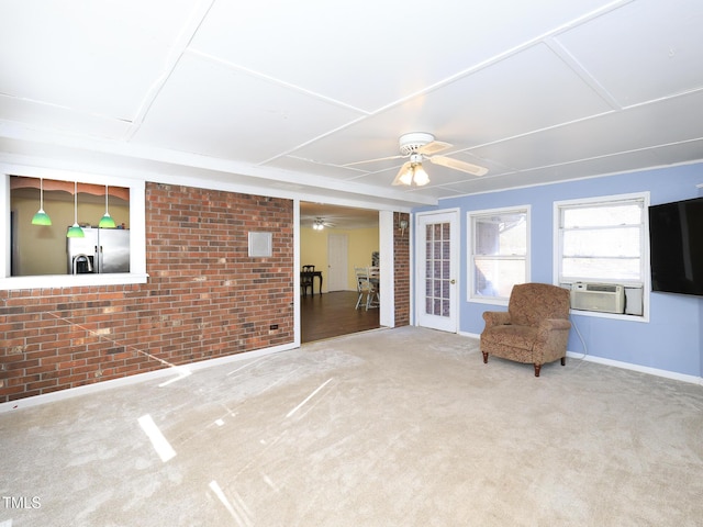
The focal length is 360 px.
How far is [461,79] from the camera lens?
188 centimetres

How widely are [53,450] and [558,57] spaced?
3.68 m

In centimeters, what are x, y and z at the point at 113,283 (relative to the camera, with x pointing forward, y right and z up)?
(344, -228, -20)

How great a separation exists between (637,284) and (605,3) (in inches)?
142

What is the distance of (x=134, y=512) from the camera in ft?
5.83

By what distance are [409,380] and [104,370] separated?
9.57 feet

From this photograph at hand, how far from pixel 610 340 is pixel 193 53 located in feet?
15.7

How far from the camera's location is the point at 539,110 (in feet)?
7.52

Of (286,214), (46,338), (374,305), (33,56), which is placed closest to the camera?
(33,56)

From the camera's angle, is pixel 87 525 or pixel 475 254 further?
pixel 475 254

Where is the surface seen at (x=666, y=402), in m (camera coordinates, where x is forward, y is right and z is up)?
(3.05, 2.68, -1.18)

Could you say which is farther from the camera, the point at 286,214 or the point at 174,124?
the point at 286,214

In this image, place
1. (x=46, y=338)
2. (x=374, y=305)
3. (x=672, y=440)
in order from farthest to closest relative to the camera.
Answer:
(x=374, y=305), (x=46, y=338), (x=672, y=440)

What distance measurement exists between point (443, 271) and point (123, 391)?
450cm

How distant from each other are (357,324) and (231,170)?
3.68 metres

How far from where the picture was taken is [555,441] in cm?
242

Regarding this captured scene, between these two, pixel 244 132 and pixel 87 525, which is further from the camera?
pixel 244 132

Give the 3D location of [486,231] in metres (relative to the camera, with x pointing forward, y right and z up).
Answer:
(5.33, 2.00, 0.48)

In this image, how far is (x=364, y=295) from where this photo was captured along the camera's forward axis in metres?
10.2

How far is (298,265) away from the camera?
16.1 feet

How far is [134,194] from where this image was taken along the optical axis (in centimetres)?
361

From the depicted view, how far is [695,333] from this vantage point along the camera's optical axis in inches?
140

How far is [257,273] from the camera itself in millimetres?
4445
